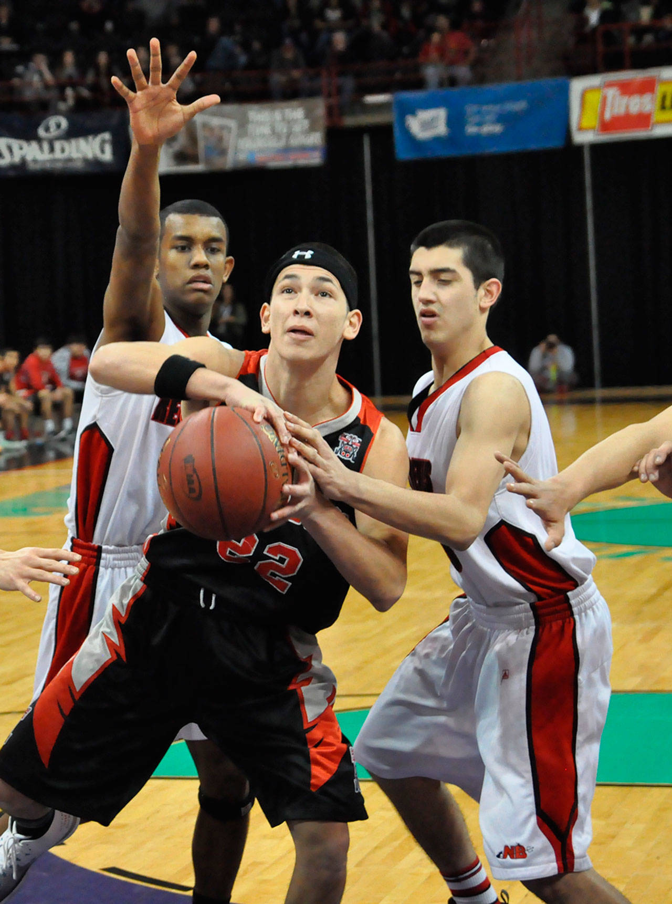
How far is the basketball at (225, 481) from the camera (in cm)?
260.4
